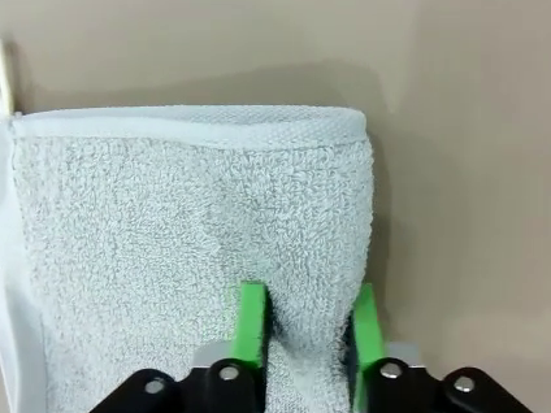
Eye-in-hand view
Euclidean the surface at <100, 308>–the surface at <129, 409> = 0.09 m.
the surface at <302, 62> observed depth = 0.14 m.
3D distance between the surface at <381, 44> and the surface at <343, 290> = 0.07 m.
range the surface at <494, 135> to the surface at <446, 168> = 0.02 m.
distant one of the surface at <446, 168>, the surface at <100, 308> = The surface at <100, 308>.
